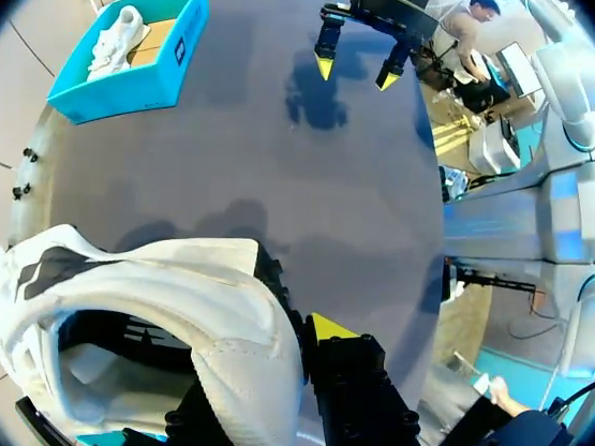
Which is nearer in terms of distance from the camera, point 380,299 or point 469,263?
point 380,299

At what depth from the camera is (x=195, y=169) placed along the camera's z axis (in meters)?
0.380

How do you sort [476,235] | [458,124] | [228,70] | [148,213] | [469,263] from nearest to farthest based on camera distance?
[148,213], [228,70], [476,235], [469,263], [458,124]

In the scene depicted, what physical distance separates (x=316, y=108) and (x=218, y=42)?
31.8 cm

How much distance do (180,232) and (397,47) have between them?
0.454 meters

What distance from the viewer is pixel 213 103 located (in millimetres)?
396

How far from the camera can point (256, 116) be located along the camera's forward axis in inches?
16.28

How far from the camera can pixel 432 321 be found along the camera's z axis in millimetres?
471

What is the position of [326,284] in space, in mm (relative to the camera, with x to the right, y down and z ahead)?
(55, 116, 416)

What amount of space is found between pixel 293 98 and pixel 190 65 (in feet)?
0.856

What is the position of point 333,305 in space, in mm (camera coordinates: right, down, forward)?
(71, 159, 417)

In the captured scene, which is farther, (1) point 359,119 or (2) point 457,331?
(2) point 457,331

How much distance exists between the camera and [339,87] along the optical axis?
464mm

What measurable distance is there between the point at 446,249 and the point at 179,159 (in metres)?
0.981

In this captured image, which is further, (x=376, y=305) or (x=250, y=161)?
(x=376, y=305)

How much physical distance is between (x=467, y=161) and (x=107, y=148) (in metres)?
2.381

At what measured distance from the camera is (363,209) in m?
0.446

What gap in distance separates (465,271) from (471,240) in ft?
2.170

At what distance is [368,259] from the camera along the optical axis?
440mm

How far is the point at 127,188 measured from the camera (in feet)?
1.133

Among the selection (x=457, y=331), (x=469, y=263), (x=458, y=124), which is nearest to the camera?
(x=469, y=263)

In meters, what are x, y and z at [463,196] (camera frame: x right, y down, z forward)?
(0.709, -0.116, 0.775)

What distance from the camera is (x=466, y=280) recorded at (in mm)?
1093
